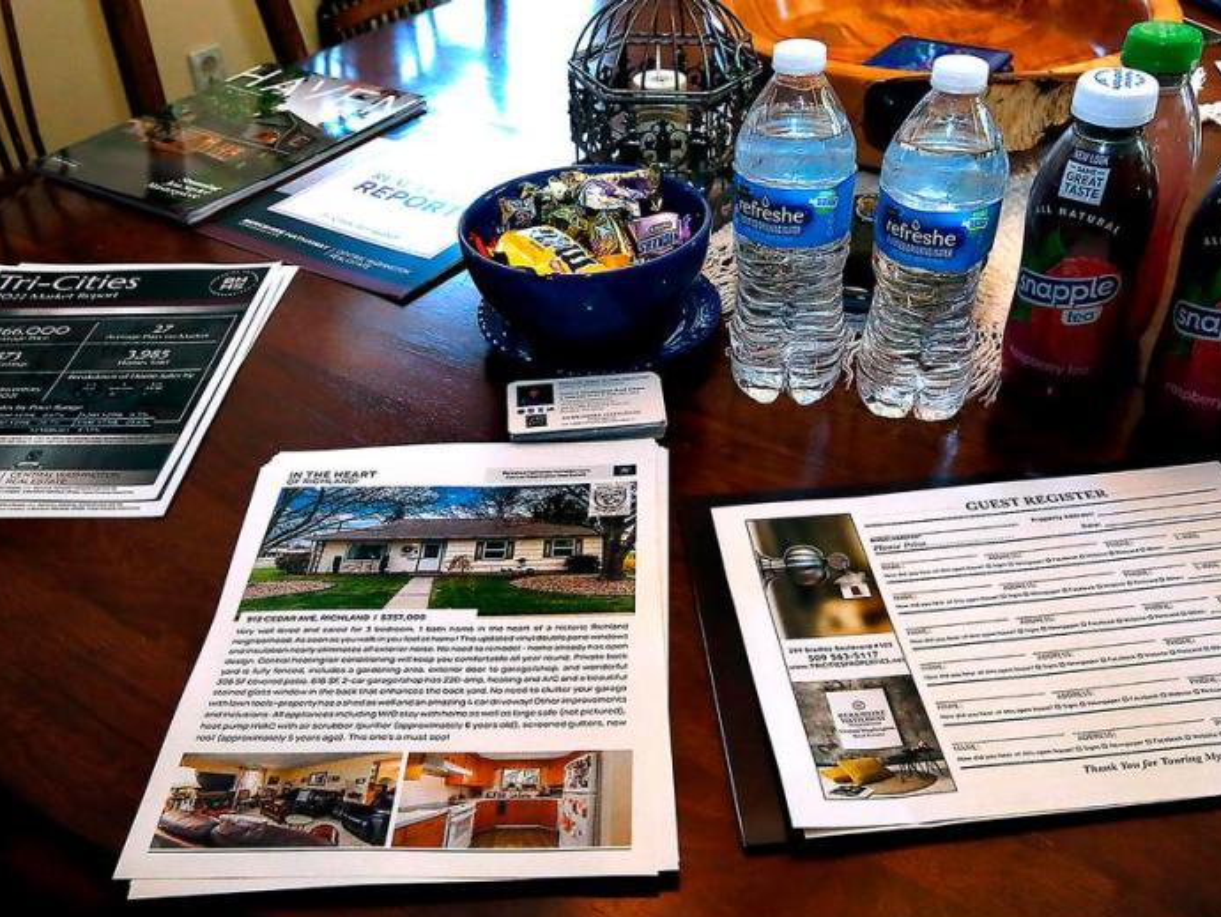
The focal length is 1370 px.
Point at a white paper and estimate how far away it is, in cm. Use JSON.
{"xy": [1053, 650], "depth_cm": 59.6}
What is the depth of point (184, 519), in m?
0.676
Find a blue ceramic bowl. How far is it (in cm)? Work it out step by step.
Position in the image: (593, 294)
Opposite edges: (475, 280), (691, 284)
Size in pixels = √((691 − 475)² + (284 − 280)²) = 216 px
Real size ≈ 11.5 cm
Depth = focal length × real size / size in pixels = 1370 × 11.5 / 216 = 72.9 cm
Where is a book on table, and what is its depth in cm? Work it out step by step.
Position in the image: (230, 140)
Opposite edges: (43, 172), (414, 94)
Size in pixels = √((414 − 43)² + (172 − 94)²) = 379 px
Real size ≈ 27.7 cm
Depth = focal length × real size / size in pixels = 1370 × 27.7 / 379 = 100.1 cm
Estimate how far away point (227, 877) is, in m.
0.520
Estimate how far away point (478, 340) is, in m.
0.800
